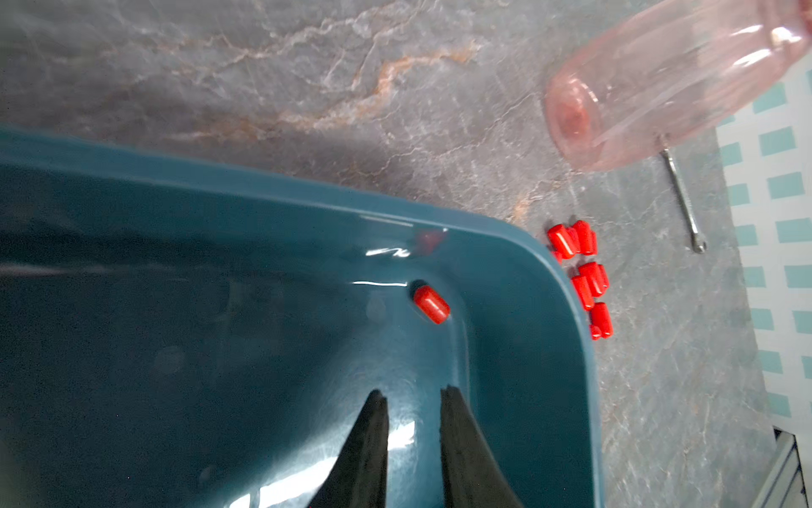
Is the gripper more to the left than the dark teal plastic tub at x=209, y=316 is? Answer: no
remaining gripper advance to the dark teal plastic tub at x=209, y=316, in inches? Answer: 0.7
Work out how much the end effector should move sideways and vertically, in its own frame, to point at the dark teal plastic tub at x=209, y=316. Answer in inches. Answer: 2.8 to the left, 0.9 up
